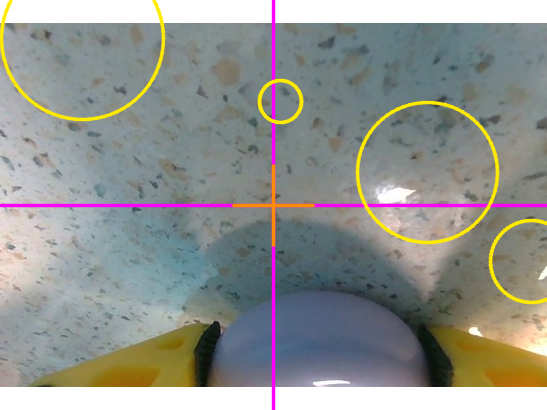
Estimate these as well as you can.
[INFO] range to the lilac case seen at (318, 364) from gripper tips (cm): 2.1
